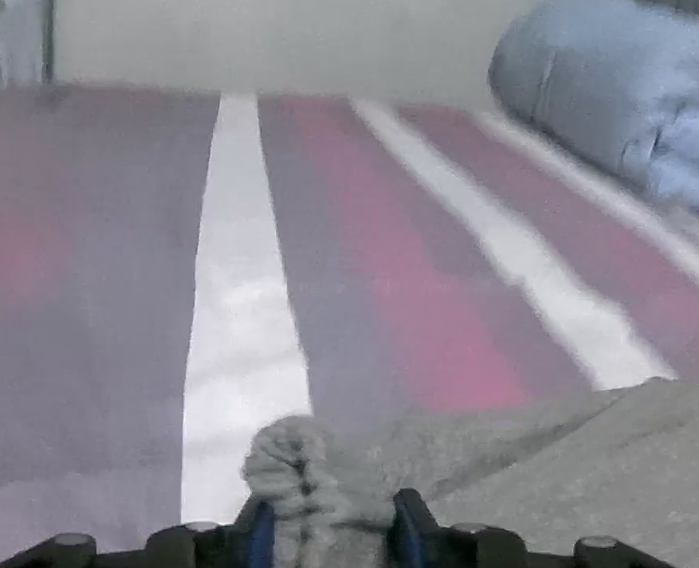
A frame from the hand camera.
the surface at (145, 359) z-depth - 25 cm.
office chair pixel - No office chair in view.
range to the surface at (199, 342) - 27 cm.
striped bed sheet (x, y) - (232, 301)
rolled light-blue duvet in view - Yes.
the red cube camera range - No red cube visible.
